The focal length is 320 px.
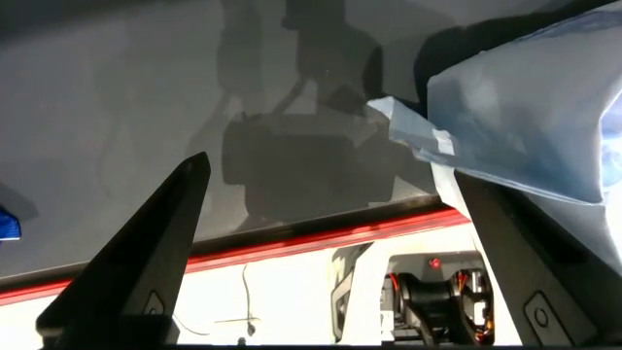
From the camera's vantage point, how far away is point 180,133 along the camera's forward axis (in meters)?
0.183

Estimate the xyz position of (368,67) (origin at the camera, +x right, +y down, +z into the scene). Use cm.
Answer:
(3.2, -6.1, 17.4)

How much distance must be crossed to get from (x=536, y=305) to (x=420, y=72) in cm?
12.7

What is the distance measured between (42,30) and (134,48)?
54mm

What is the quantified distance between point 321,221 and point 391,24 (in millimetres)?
114

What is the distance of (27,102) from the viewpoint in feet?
0.612

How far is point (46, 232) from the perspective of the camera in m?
0.192

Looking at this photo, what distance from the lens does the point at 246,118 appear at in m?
0.181

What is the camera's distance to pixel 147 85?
182mm

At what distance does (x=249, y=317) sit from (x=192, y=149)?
3.574ft

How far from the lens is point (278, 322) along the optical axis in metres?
1.143

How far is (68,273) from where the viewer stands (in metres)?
0.194

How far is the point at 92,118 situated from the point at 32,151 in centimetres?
4.2

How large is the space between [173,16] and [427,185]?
169 millimetres

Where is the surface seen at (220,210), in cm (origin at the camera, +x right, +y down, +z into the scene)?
(-5.2, 1.7, 18.5)

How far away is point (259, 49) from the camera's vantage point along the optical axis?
0.580 ft

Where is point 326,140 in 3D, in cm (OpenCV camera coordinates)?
(0.9, -2.2, 18.0)

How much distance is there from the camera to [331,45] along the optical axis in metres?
0.174
